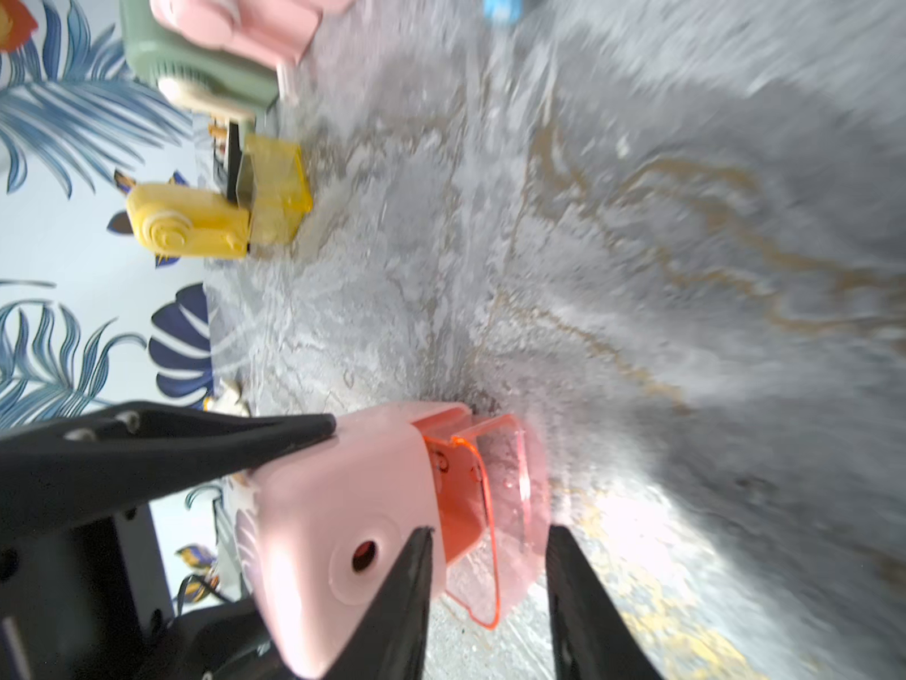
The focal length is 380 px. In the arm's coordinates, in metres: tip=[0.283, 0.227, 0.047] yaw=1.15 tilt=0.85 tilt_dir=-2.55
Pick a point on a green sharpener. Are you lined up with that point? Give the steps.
Green sharpener: pixel (201, 64)
Where the gripper would land if lowered vertically: (582, 494)
Offset right in the picture ≈ -0.254 m
Offset up in the picture ≈ 0.204 m
Picture right, in the arm's axes = (cos(yaw), sin(yaw)) = (cos(1.15), sin(1.15)) = (0.408, 0.913)
Picture up, in the arm's axes = (-sin(yaw), cos(yaw)) = (-0.913, 0.408)
Move = offset right × picture right + offset up × picture up = -0.254 × (0.408, 0.913) + 0.204 × (-0.913, 0.408) = (-0.290, -0.149) m
Goal = tip + move = (0.283, 0.227) + (-0.290, -0.149) = (-0.007, 0.078) m
Length of the move = √((-0.290)² + (-0.149)²) = 0.326 m
Lined up (within 0.02 m)? 0.326 ≥ 0.02, so no
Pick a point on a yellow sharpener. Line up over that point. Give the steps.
Yellow sharpener: pixel (201, 223)
Where the gripper would land if lowered vertically: (582, 494)
Offset right in the picture ≈ -0.360 m
Offset up in the picture ≈ 0.126 m
Picture right, in the arm's axes = (cos(yaw), sin(yaw)) = (cos(1.15), sin(1.15)) = (0.408, 0.913)
Picture up, in the arm's axes = (-sin(yaw), cos(yaw)) = (-0.913, 0.408)
Move = offset right × picture right + offset up × picture up = -0.360 × (0.408, 0.913) + 0.126 × (-0.913, 0.408) = (-0.262, -0.277) m
Goal = tip + move = (0.283, 0.227) + (-0.262, -0.277) = (0.021, -0.050) m
Length of the move = √((-0.262)² + (-0.277)²) = 0.381 m
Lined up already (within 0.02 m)? 0.381 ≥ 0.02, so no
